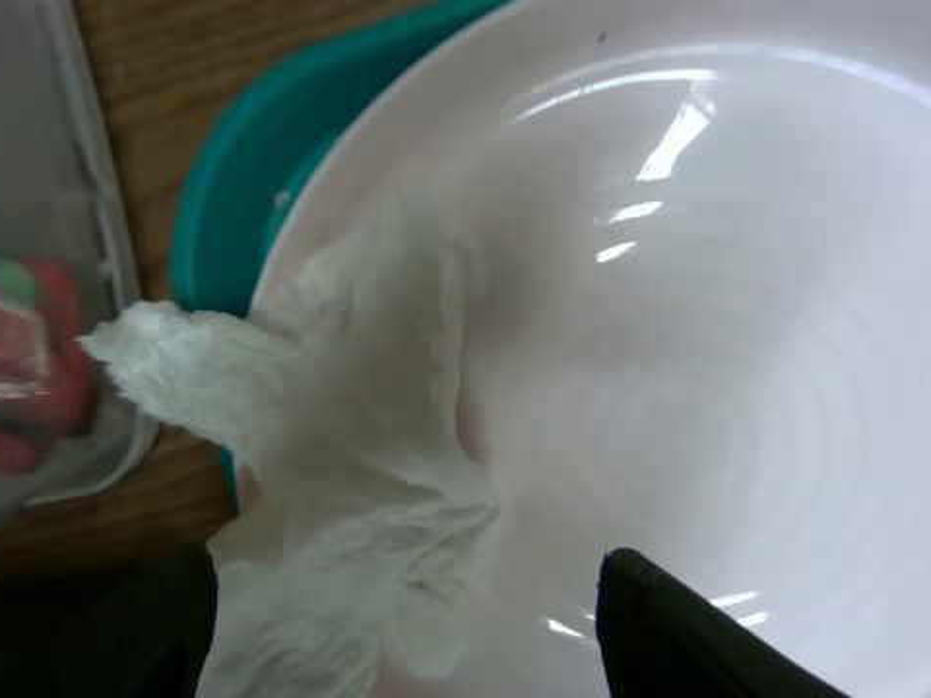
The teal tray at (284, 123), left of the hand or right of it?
left
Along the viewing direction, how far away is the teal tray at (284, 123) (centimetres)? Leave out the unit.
13.2
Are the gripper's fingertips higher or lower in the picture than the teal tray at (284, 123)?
lower
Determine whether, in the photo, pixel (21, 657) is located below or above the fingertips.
below
